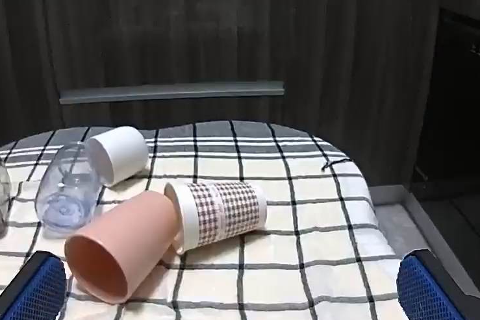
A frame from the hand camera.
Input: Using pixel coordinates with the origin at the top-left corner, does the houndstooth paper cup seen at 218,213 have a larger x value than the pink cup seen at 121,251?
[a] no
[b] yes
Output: [b]
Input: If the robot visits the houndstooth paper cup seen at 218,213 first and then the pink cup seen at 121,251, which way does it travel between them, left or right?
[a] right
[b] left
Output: [b]
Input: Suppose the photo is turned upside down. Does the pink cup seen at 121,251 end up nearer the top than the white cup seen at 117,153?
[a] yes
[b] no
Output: [a]
